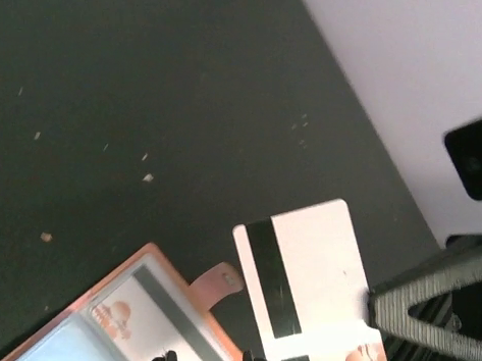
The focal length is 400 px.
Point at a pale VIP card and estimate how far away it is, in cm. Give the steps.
Location: (299, 256)
Endpoints: (256, 320), (366, 292)
Apparent size = √((366 - 256)² + (320 - 292)²) = 114 px
Actual size ≈ 5.1 cm
Depth = focal length · actual size / apparent size = 400 · 5.1 / 114 = 17.9 cm
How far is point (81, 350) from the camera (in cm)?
20.3
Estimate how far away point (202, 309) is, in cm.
27.0
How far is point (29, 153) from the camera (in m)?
0.24
